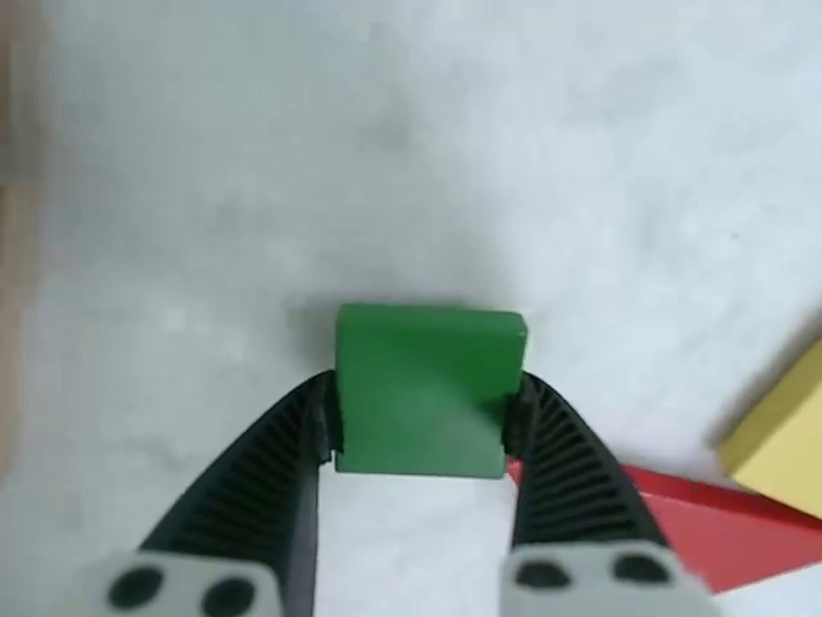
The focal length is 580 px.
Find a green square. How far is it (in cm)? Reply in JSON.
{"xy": [427, 392], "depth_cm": 11.8}
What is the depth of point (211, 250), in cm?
12.8
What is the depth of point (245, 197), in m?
0.123
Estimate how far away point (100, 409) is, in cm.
14.8
